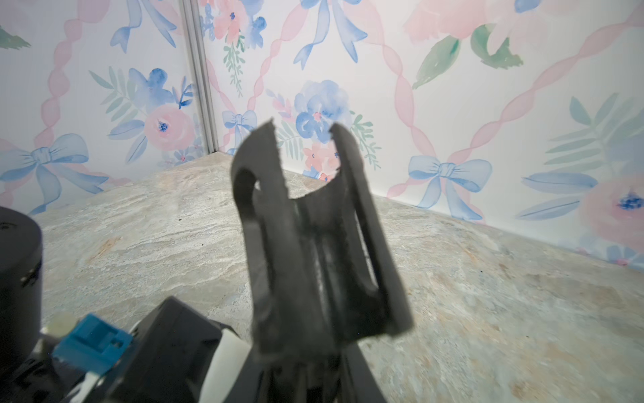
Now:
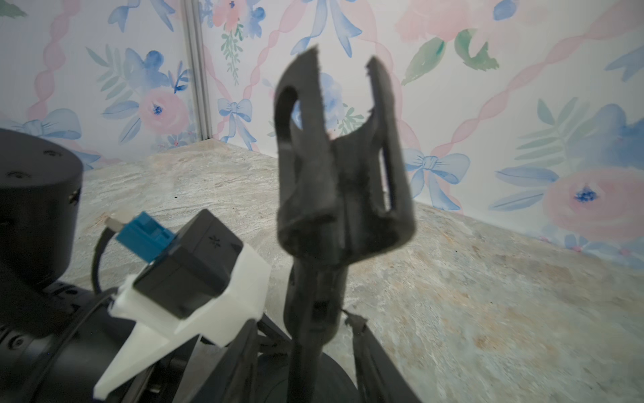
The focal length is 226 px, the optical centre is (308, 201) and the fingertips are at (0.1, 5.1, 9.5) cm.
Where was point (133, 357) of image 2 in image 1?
out of view
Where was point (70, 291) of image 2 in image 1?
[39, 371]
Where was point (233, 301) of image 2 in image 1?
out of view
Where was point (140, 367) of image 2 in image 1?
out of view
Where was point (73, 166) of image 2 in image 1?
[31, 239]
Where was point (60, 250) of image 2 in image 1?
[22, 333]
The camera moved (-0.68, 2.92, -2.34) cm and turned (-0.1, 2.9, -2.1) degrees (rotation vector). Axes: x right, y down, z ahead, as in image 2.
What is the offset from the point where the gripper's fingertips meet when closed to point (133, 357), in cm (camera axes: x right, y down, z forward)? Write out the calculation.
In image 1: out of view, so can't triangulate
Depth ≈ 10.7 cm
Right of the camera ≈ -8.3 cm
Down from the camera ≈ 6.9 cm
From the fingertips = (right, down, depth) - fingertips = (-8.3, 6.9, 10.7) - (0.1, 5.1, 9.5) = (-8.4, 1.8, 1.2) cm
Between the fingers? no
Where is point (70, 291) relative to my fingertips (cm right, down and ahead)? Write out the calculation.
In image 1: (39, 371)
Lens distortion: small
Without the rotation = (39, 371) rotated by (0.1, -2.9, 2.1) degrees = (3, 371)
Disparity in y = 371 - 291 = 80 px
Pixels from centre = 371 - 201 = 170 px
Depth = (focal length · move down - pixels from centre · move ahead) / disparity = (226 · 2.92 - 170 · (-2.34)) / 80 = (659.92 - (-397.8)) / 80 = 1057.72 / 80 = 13.2 cm
Right of the camera ≈ -13.9 cm
Down from the camera ≈ 4.9 cm
From the fingertips = (right, down, depth) - fingertips = (-13.9, 4.9, 13.2) - (0.1, 5.1, 9.5) = (-14.0, -0.2, 3.7) cm
Between the fingers? no
